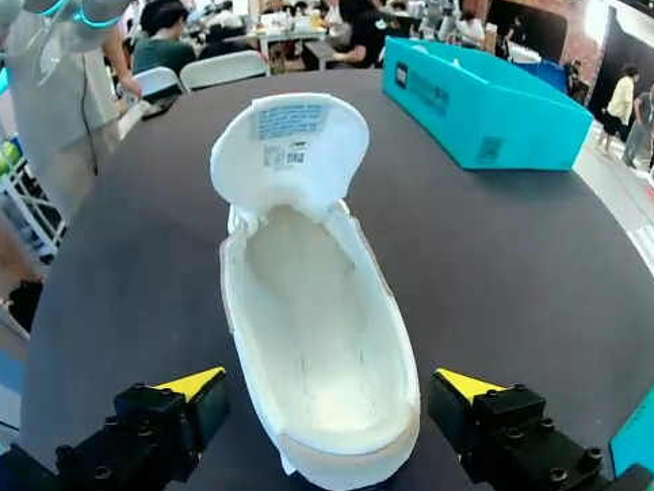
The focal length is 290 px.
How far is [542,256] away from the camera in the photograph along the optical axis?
0.895ft

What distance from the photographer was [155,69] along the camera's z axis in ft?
3.69

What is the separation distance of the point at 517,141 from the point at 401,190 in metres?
0.22

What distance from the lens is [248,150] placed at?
0.414 ft

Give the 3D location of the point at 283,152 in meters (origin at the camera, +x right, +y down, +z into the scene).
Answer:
(-0.021, -0.047, 0.136)

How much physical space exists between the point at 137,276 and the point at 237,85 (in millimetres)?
641

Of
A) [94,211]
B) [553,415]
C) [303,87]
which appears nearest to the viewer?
[553,415]

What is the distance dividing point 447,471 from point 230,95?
80.9 cm

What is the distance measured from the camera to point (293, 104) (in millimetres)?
117

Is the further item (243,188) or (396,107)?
(396,107)

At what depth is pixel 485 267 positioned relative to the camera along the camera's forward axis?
265 mm

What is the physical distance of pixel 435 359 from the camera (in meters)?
0.21

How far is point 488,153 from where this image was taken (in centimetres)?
36.1

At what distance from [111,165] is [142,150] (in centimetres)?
7.8

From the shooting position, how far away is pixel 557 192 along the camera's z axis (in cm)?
36.0

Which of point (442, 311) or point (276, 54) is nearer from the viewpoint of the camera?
point (442, 311)

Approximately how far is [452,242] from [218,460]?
0.987ft

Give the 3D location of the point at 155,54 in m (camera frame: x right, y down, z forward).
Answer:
(-0.959, -1.105, 1.121)

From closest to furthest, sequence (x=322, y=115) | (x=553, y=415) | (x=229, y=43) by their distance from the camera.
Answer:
(x=322, y=115) → (x=553, y=415) → (x=229, y=43)

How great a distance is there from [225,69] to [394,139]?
112.2 cm

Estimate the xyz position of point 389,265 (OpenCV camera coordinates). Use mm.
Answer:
(60, 19, 269)

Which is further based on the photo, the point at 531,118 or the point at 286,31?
the point at 286,31

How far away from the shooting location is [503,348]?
20.6 cm
